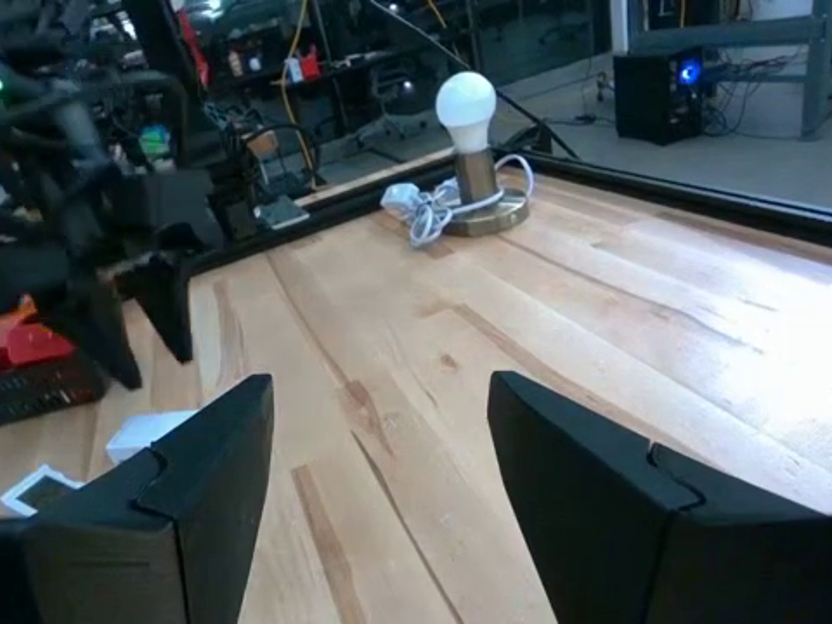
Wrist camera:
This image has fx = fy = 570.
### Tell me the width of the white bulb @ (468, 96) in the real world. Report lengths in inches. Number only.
2.3

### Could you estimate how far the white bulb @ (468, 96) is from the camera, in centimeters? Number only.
57.2

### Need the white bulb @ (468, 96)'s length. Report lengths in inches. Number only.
3.2

